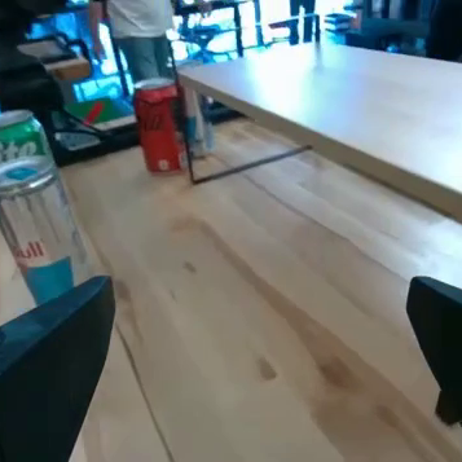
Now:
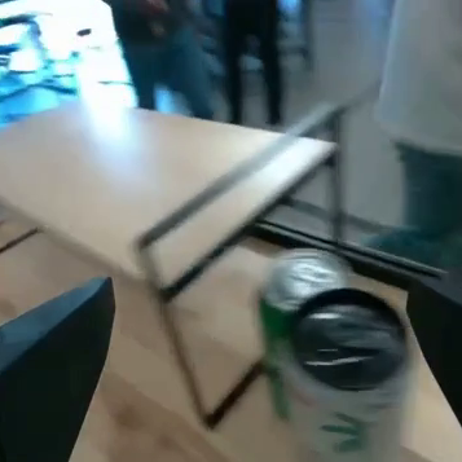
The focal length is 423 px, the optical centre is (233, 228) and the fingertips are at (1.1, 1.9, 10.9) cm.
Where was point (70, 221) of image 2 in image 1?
[345, 134]
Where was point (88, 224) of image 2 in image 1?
[367, 137]
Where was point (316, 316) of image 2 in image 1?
out of view
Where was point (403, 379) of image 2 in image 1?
out of view
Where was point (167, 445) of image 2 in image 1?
[387, 419]
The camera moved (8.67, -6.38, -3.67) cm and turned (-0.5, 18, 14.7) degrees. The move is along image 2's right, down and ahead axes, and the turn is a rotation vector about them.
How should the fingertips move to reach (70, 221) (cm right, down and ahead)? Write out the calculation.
Same point in image 1: (345, 134)
Lens distortion: small
Corrected for the turn = (345, 134) rotated by (0.5, -18, -14.7) degrees = (184, 124)
Parallax in x = 184 - 70 = 114 px
Pixels from centre = 184 - 233 = -49 px
Depth = (focal length * move right - pixels from centre * move ahead) / parallax = (423 * 8.67 - (-49) * (-3.67)) / 114 = (3667.41 - 179.83) / 114 = 3487.58 / 114 = 30.6 cm
Right of the camera: about -11.9 cm
Down from the camera: about -0.4 cm
Offset = (right, down, depth) - fingertips = (-11.9, -0.4, 30.6) - (1.1, 1.9, 10.9) = (-13.0, -2.3, 19.7) cm
Would closing now pinch that exact spot? no
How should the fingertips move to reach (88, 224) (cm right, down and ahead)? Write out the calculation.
Same point in image 1: (367, 137)
Lens distortion: small
Corrected for the turn = (367, 137) rotated by (0.5, -18, -14.7) degrees = (205, 123)
Parallax in x = 205 - 88 = 117 px
Pixels from centre = 205 - 233 = -28 px
Depth = (focal length * move right - pixels from centre * move ahead) / parallax = (423 * 8.67 - (-28) * (-3.67)) / 117 = (3667.41 - 102.76) / 117 = 3564.65 / 117 = 30.5 cm
Right of the camera = (x - centre x) * depth / focal length = (88 - 233) * 30.5 / 423 = -10.5 cm
Down from the camera = (y - centre y) * depth / focal length = (224 - 228) * 30.5 / 423 = -0.3 cm
Offset = (right, down, depth) - fingertips = (-10.5, -0.3, 30.5) - (1.1, 1.9, 10.9) = (-11.6, -2.2, 19.6) cm
Would closing now pinch that exact spot? no
